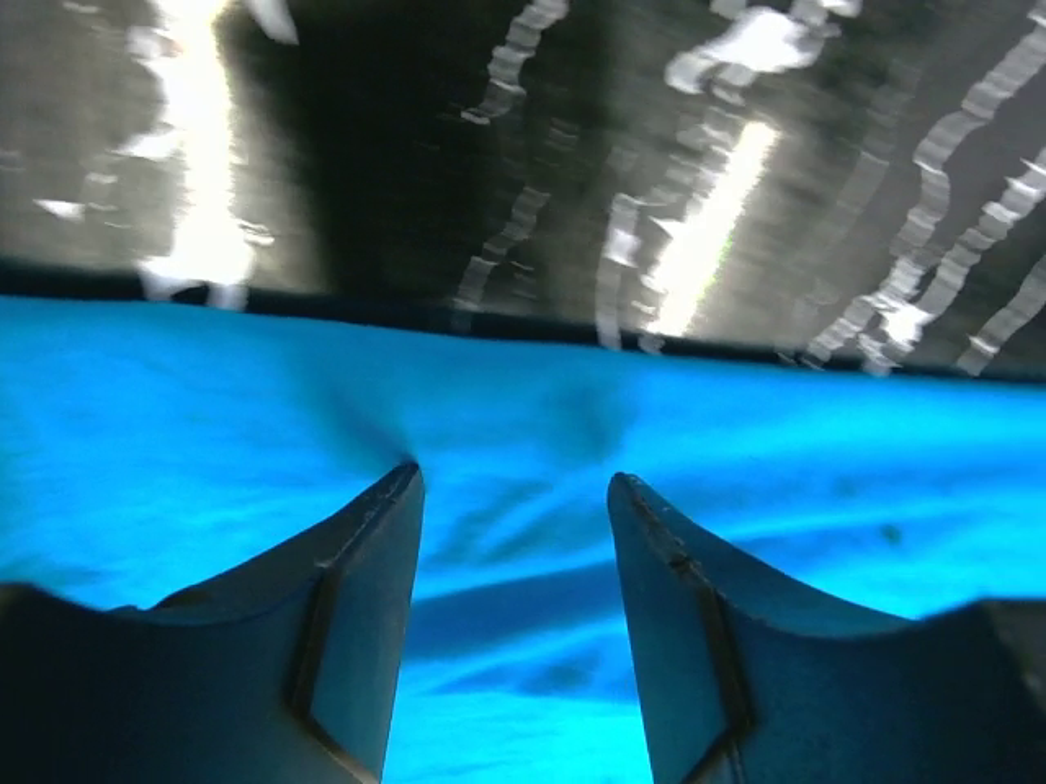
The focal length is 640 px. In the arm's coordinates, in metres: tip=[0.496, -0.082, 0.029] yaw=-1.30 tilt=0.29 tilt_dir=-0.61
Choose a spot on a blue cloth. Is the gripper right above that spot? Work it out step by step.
Blue cloth: at (175, 436)
Where the gripper would land: (514, 471)
Gap right in the image ≈ -0.070 m
Gap up in the image ≈ 0.020 m
Image right, in the arm's axes = (cos(yaw), sin(yaw)) = (cos(-1.30), sin(-1.30)) = (0.267, -0.964)
Image up, in the arm's axes = (-sin(yaw), cos(yaw)) = (0.964, 0.267)
Move = gap right × image right + gap up × image up = -0.070 × (0.267, -0.964) + 0.020 × (0.964, 0.267) = (0.001, 0.073) m
New position = tip + move = (0.496, -0.082) + (0.001, 0.073) = (0.497, -0.009) m
Distance to move = √(0.001² + 0.073²) = 0.073 m
Lined up (within 0.02 m)? 0.073 ≥ 0.02, so no
